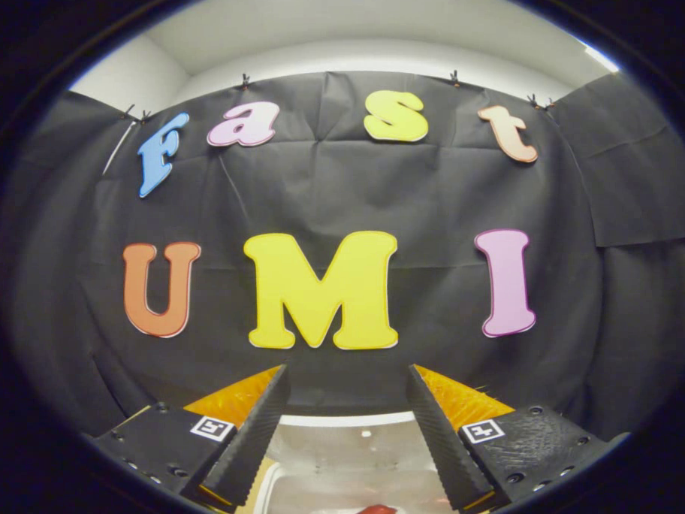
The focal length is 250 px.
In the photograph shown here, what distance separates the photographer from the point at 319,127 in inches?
23.30

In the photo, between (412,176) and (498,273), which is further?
(412,176)

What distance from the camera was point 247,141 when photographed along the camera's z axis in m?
0.579

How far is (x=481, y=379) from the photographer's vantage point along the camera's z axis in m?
0.479

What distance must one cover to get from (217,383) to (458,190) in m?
0.850

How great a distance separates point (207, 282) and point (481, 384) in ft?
2.547

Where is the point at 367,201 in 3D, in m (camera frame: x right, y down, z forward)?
(0.059, -0.149, 0.552)

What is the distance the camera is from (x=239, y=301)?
1.686ft

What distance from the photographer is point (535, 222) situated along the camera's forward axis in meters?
0.504

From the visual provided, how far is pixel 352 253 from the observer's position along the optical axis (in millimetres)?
528

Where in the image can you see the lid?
(351,452)

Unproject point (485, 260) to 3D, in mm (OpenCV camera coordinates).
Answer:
(349, 6, 511)

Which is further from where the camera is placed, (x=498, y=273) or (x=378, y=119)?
(x=378, y=119)

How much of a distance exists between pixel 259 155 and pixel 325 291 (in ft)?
1.461

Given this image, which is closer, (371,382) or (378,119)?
(371,382)

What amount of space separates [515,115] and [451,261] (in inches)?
28.16

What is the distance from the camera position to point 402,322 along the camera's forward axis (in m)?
0.507

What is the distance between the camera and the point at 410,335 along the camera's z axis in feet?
1.645
